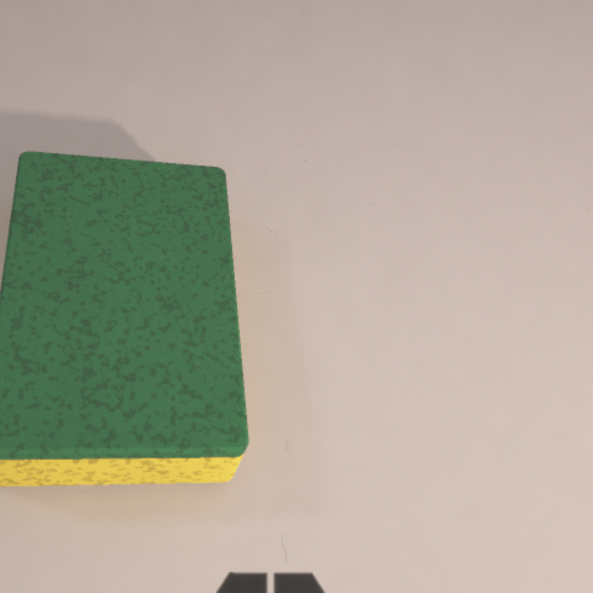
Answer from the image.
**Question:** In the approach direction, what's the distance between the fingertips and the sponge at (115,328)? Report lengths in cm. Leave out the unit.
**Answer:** 10.1

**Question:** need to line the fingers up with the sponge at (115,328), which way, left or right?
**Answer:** left

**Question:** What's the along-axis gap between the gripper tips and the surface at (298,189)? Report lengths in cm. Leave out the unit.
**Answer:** 19.8

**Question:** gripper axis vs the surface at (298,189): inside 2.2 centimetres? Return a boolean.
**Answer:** false

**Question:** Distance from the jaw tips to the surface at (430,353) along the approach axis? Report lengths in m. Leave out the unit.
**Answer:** 0.151

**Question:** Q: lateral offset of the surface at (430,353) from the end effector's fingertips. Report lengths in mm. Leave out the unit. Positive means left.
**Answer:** -60

